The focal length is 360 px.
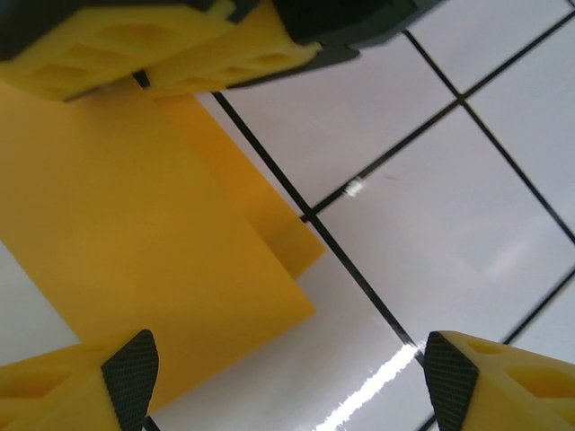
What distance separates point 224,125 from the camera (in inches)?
6.17

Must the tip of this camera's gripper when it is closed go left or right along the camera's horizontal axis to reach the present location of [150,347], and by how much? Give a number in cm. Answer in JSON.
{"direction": "left", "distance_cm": 3.6}

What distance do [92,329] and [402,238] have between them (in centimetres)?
13.3

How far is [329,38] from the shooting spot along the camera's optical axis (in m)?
0.066

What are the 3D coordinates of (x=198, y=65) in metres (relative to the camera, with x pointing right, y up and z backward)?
(-0.019, 0.034, -0.078)

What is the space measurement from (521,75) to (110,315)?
22.9cm

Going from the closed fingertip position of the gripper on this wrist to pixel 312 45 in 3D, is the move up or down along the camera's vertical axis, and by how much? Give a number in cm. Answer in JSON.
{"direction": "up", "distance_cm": 6.8}

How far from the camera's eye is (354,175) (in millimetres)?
162

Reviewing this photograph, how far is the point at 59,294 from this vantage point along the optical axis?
133 mm

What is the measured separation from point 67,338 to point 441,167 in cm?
17.6

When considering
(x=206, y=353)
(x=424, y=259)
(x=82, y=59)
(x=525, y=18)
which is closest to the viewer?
(x=82, y=59)

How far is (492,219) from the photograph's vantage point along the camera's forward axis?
0.556 ft

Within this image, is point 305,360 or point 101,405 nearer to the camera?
point 101,405

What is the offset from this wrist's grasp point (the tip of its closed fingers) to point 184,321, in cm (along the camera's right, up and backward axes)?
(-4.1, -0.6, -4.3)

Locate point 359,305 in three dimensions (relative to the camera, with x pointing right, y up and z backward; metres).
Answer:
(0.032, -0.038, -0.152)

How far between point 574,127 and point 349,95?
125 millimetres

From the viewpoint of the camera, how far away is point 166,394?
0.133 m

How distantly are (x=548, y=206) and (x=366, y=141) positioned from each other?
0.099 meters

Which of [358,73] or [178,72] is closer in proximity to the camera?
[178,72]

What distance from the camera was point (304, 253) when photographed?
15.2 cm

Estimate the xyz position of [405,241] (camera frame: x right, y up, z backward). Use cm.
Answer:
(5.4, -1.1, -16.1)

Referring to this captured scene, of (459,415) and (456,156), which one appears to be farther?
(456,156)

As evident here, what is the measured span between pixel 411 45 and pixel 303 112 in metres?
0.070

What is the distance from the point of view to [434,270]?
160mm

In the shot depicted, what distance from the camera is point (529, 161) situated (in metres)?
0.178

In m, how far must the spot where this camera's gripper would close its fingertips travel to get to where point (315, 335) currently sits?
0.056

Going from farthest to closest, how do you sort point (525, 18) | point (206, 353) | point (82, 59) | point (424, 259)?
1. point (525, 18)
2. point (424, 259)
3. point (206, 353)
4. point (82, 59)
